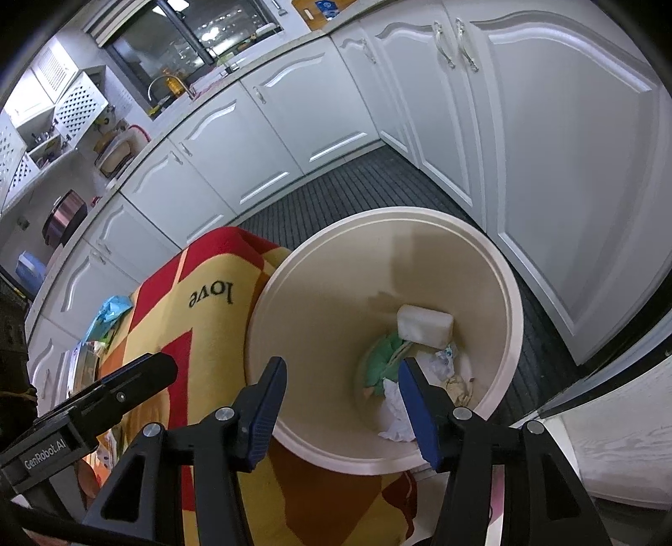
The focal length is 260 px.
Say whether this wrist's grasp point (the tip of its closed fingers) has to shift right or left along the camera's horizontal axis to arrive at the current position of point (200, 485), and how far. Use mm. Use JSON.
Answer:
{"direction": "left", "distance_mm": 36}

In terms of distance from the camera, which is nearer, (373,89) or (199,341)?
(199,341)

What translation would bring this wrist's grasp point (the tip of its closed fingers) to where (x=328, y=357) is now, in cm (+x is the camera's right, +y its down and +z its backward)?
(-1.6, 4.8, -23.9)

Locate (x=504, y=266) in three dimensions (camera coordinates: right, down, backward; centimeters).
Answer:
(13.8, -2.6, -18.2)

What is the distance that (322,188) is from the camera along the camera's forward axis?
1.24 metres

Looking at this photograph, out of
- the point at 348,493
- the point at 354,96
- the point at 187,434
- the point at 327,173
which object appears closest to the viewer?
the point at 187,434

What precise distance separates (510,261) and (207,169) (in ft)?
4.55

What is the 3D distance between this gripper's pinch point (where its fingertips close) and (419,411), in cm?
5.1

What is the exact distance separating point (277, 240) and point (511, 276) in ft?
3.60

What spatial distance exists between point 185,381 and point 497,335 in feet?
0.91

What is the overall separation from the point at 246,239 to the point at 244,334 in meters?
0.14

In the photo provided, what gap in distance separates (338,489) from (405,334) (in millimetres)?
258

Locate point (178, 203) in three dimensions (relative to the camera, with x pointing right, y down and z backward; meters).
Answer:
(-0.908, -0.539, -1.204)

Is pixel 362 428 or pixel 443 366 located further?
pixel 443 366

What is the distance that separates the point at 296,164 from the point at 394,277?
1161 mm

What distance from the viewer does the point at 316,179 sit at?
4.309 ft

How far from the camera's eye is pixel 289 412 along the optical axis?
0.23m

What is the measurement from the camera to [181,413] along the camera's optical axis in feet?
0.53

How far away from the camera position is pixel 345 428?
29.3 centimetres

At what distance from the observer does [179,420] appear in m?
0.16

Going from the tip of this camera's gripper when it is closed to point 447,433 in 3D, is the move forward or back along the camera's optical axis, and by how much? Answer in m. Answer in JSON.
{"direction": "back", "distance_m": 0.059}

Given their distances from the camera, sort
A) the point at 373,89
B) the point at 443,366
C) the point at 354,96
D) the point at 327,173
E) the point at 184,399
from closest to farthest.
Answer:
the point at 184,399
the point at 443,366
the point at 373,89
the point at 354,96
the point at 327,173

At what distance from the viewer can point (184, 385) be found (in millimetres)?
177

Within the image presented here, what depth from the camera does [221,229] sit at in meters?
0.31

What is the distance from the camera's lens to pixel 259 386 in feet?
0.31

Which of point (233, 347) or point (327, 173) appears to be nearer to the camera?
point (233, 347)

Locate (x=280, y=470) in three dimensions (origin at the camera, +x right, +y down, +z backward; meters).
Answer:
(-0.049, 0.146, -0.182)
